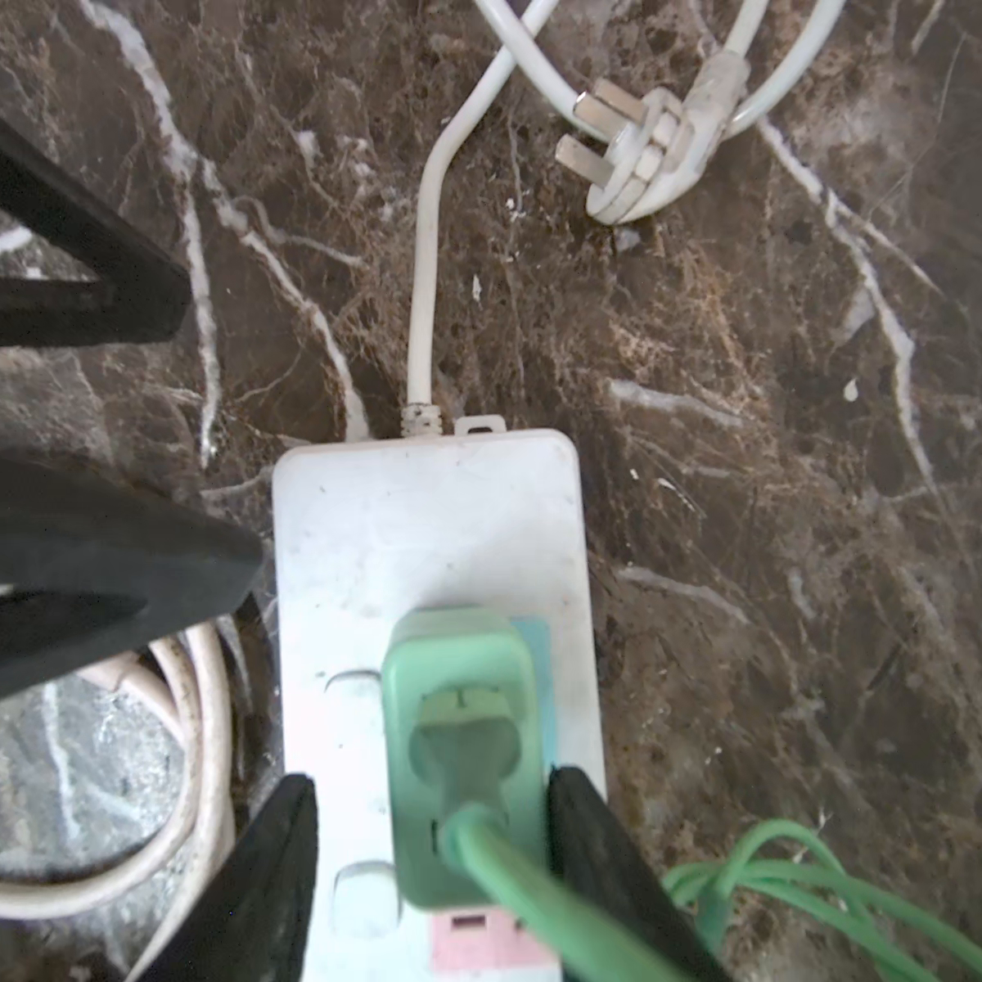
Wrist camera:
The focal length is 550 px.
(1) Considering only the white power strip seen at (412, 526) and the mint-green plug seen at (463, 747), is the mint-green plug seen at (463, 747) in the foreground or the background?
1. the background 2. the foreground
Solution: 2
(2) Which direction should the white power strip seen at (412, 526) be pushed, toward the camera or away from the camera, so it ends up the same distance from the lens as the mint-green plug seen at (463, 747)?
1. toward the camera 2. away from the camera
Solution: 1
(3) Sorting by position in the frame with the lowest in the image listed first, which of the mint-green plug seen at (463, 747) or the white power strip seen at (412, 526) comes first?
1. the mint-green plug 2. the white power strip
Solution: 1
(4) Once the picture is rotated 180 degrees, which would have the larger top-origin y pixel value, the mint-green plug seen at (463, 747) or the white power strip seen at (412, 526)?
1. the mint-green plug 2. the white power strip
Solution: 2
